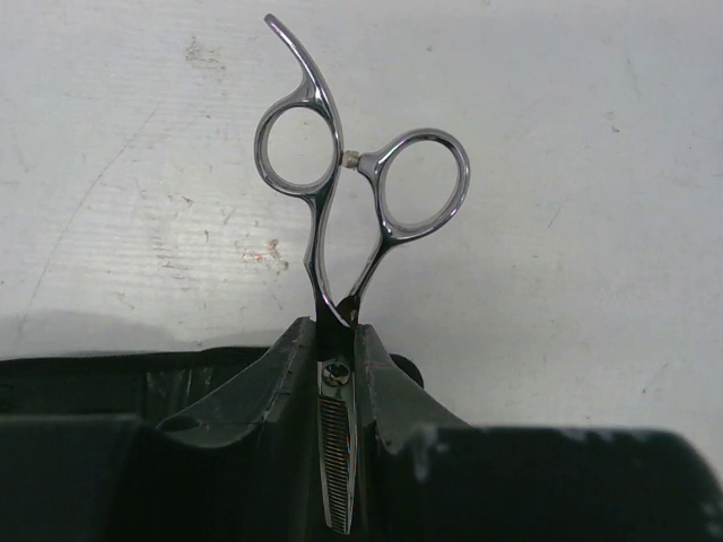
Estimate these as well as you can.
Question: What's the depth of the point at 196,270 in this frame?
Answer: Maybe 22.1cm.

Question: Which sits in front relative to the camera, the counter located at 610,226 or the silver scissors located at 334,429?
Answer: The silver scissors is closer.

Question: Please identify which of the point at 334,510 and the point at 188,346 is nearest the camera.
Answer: Looks like the point at 334,510.

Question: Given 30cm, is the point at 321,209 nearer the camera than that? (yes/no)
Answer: Yes.

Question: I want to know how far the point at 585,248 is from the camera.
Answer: The depth is 24.9cm.

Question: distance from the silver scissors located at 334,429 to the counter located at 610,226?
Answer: Around 18.3cm.

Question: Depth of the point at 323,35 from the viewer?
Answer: Maybe 23.2cm.

